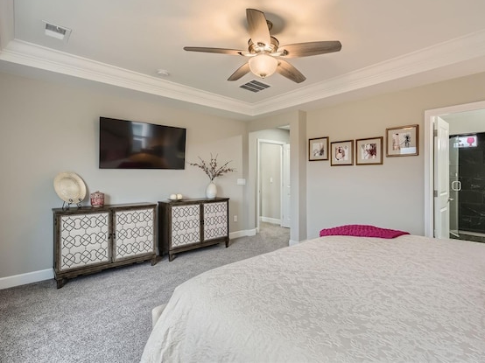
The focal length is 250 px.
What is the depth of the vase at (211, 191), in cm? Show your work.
Edge pixels: (211, 181), (211, 198)
Real size ≈ 30.9 cm
Size in the image = 198 − 181 = 17 px
Distance = focal length × real size / size in the image = 250 × 30.9 / 17 = 454.4 cm
